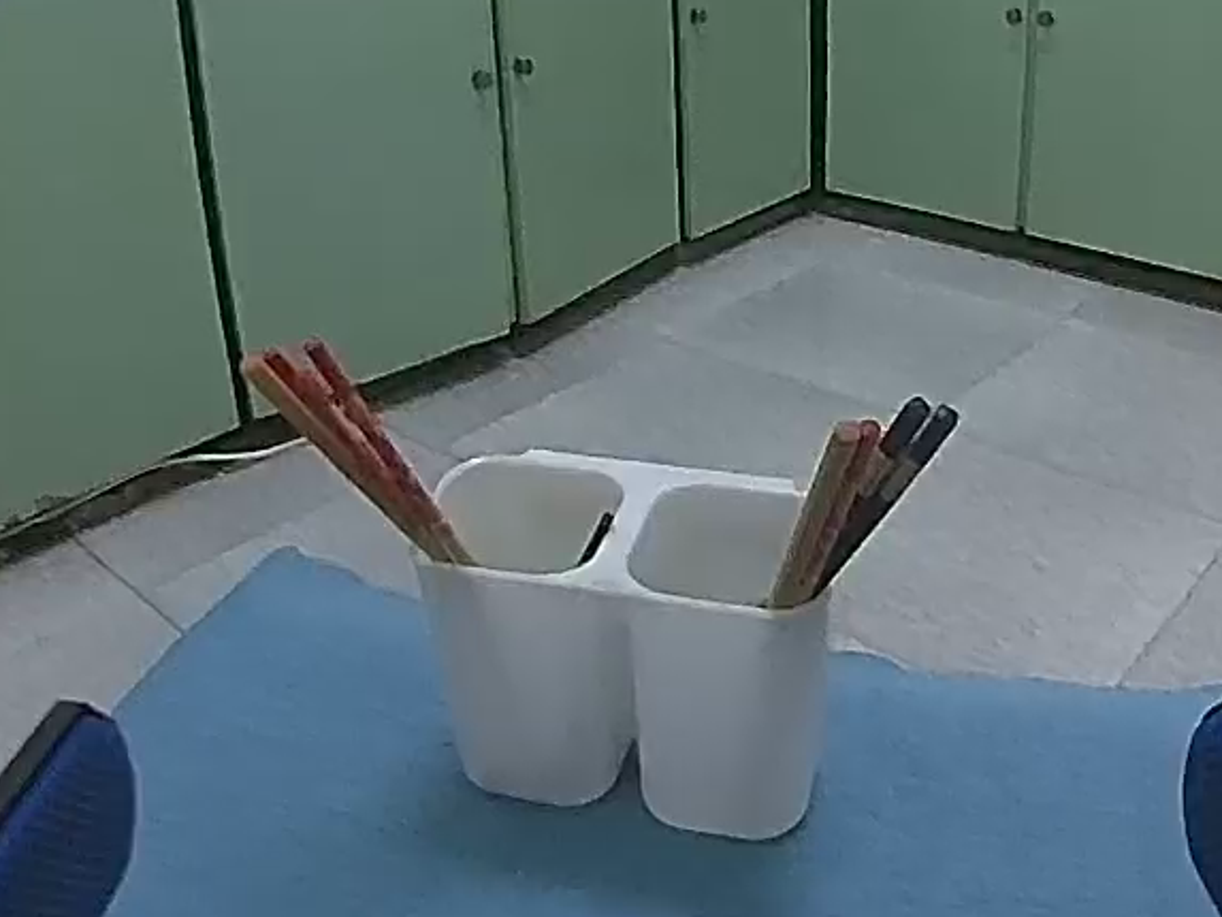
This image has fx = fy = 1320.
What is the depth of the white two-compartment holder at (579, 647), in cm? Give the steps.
True size ~ 14.0 cm
Edge pixels: (429, 616), (827, 667)
Size in pixels = sqrt((827 - 429)**2 + (667 - 616)**2) = 401 px
Depth = focal length * true size / size in pixels = 1320 * 14.0 / 401 = 46.1 cm
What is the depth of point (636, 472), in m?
0.49
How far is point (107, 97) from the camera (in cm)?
149.2
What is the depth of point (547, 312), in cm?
213.6
